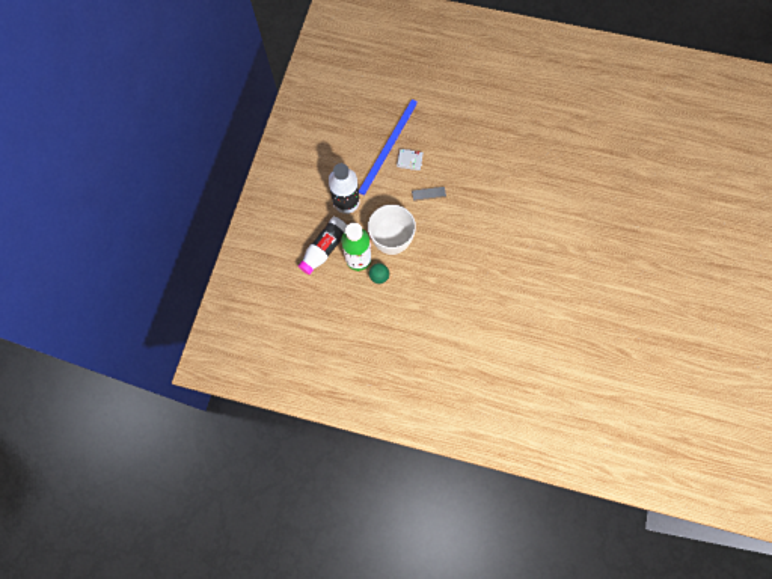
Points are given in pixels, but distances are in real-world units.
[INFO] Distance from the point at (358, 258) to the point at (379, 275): 57mm
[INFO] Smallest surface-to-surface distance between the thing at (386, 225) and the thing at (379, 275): 24mm
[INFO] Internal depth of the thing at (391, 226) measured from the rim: 60mm
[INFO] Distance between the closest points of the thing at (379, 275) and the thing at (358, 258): 12mm
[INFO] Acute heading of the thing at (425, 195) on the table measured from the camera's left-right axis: 7°
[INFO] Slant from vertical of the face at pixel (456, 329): 90°
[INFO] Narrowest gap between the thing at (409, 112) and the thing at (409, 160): 21mm
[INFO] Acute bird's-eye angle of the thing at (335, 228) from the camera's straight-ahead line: 37°
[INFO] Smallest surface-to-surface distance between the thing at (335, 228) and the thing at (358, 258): 21mm
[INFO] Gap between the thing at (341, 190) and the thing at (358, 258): 80mm
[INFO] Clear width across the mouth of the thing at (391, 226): 90mm
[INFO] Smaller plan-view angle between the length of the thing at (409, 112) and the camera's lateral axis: 63°
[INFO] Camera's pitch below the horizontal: 72°
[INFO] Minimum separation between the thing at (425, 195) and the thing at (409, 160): 49mm
